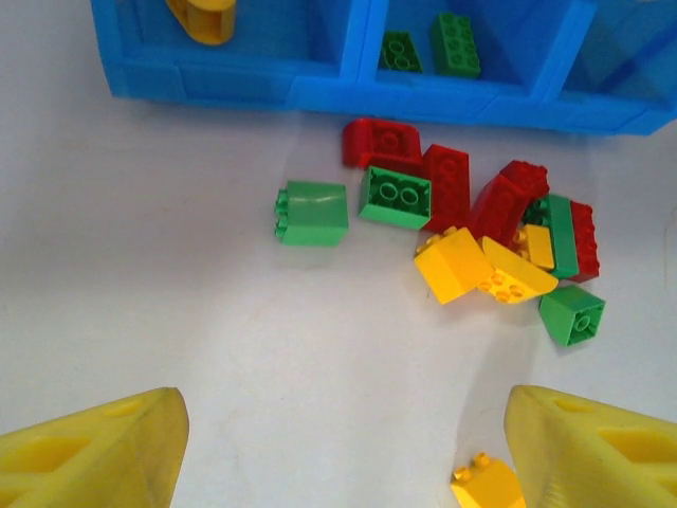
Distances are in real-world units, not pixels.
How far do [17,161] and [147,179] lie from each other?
0.07 metres

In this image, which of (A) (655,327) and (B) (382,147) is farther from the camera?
(A) (655,327)

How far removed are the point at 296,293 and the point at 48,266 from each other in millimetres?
145

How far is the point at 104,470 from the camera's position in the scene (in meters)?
0.07

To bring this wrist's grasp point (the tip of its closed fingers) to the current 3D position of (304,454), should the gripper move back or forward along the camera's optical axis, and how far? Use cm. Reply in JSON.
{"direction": "forward", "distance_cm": 14.4}

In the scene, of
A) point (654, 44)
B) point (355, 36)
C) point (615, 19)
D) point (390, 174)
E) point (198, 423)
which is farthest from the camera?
point (615, 19)

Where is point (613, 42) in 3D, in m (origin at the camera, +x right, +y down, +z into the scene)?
(0.273, -0.209, 0.410)

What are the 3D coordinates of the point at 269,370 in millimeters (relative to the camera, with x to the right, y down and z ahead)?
(-42, 70, 249)

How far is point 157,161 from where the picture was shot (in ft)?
0.91

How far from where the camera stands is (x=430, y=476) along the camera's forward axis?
9.92 inches

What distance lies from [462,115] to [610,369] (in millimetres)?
227

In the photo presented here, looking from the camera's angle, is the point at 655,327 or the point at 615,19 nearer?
the point at 655,327

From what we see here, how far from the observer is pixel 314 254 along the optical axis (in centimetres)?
28.4

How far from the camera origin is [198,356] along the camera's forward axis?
24.1 centimetres

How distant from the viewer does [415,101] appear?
30.2cm

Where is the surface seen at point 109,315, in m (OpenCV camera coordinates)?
(-0.131, 0.036, 0.236)

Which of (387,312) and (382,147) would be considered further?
(382,147)

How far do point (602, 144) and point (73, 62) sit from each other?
0.46 m

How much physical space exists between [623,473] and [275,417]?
0.685ft

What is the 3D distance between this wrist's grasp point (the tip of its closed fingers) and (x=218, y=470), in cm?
16.8

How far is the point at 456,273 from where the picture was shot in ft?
0.89

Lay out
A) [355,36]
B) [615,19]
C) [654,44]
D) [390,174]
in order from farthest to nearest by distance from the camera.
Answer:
[615,19] → [654,44] → [390,174] → [355,36]

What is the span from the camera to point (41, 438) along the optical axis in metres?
0.07

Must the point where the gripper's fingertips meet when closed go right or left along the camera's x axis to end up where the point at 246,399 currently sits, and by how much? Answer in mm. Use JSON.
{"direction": "left", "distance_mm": 55}

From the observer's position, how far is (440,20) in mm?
371

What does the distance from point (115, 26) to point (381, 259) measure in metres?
0.21

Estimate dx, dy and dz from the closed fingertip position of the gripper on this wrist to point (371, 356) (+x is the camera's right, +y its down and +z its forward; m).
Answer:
(0.020, 0.032, 0.176)
